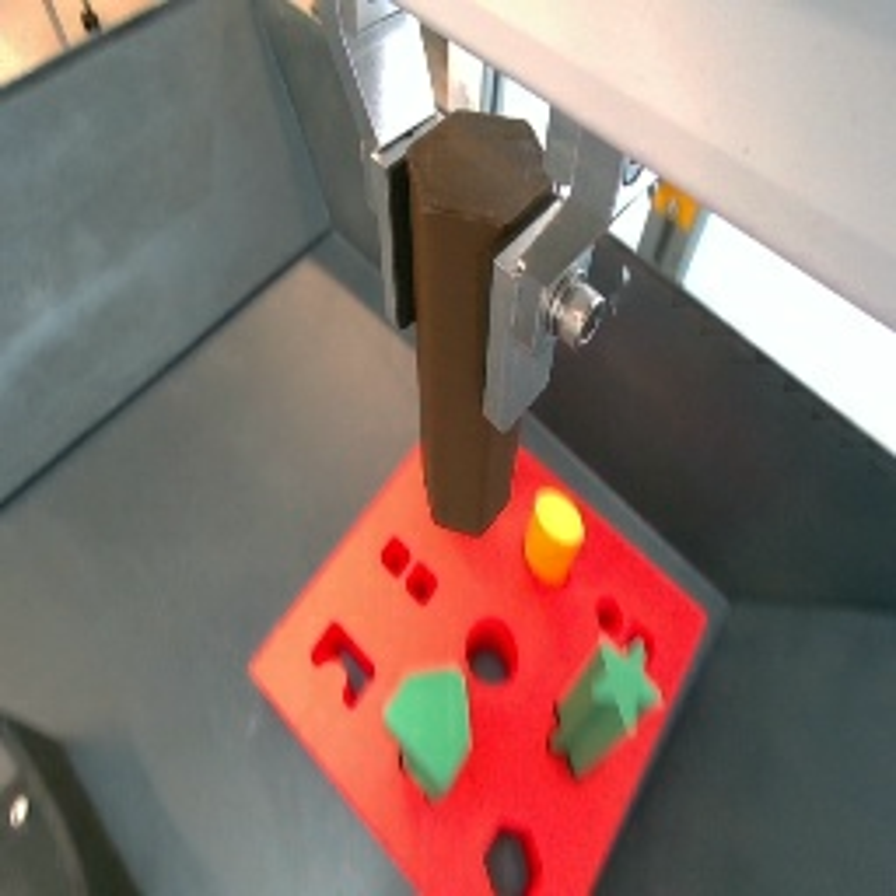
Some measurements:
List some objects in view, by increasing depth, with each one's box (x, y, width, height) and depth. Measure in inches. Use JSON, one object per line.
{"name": "green star block", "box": [385, 668, 87, 130], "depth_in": 10.2}
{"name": "green star block", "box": [550, 640, 112, 137], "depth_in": 10.5}
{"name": "yellow cylinder", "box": [525, 486, 59, 102], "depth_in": 14.1}
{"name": "red shape sorting board", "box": [248, 452, 459, 444], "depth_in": 15.3}

